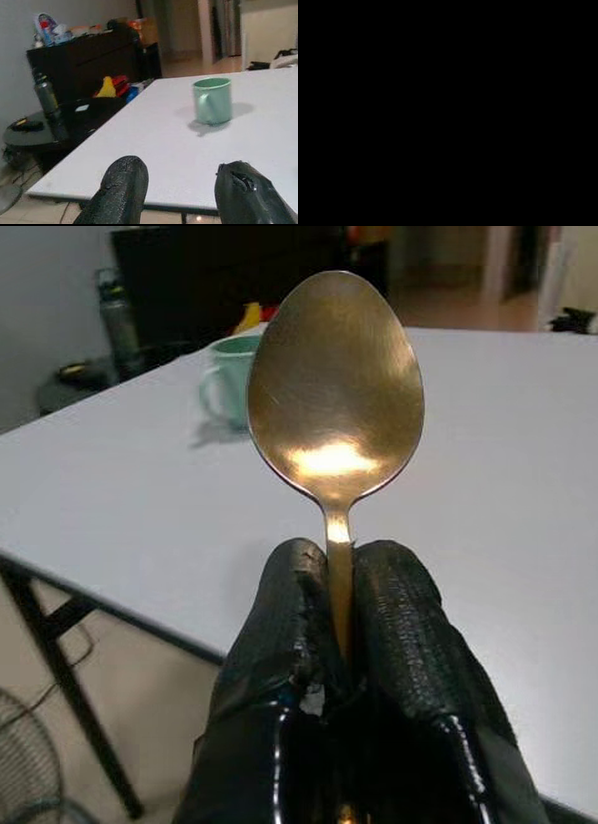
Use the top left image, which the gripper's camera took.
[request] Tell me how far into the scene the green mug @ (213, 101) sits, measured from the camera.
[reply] approx. 50.5 cm
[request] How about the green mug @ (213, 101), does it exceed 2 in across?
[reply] yes
